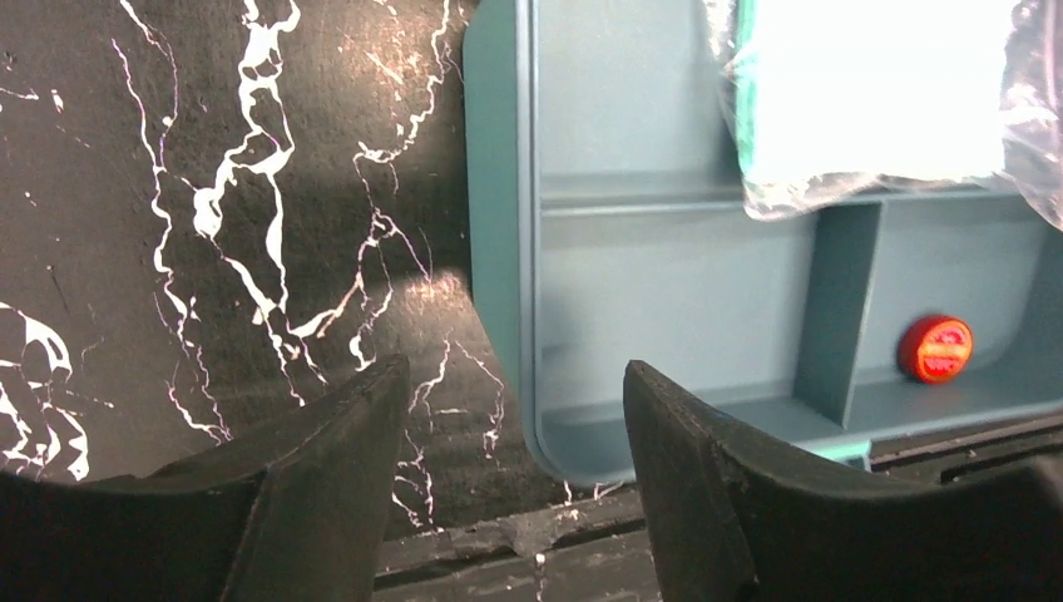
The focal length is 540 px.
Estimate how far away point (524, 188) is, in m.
0.125
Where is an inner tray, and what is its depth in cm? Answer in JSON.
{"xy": [629, 270], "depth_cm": 16.5}
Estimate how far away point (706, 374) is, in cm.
18.2
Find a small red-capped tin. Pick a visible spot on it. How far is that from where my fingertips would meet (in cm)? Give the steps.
Where the fingertips would meet: pixel (513, 371), depth ≈ 14.9 cm
Small red-capped tin: pixel (935, 350), depth ≈ 19.6 cm
Ahead = object depth - fingertip depth = 19.6 - 14.9 = 4.7 cm
Right of the fingertips ≈ 15.4 cm
Down from the fingertips ≈ -0.1 cm
Straight-line distance = sqrt(ahead^2 + right^2 + down^2) = sqrt(4.7^2 + 15.4^2 + (-0.1)^2) = 16.1 cm
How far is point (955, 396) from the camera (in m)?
0.196
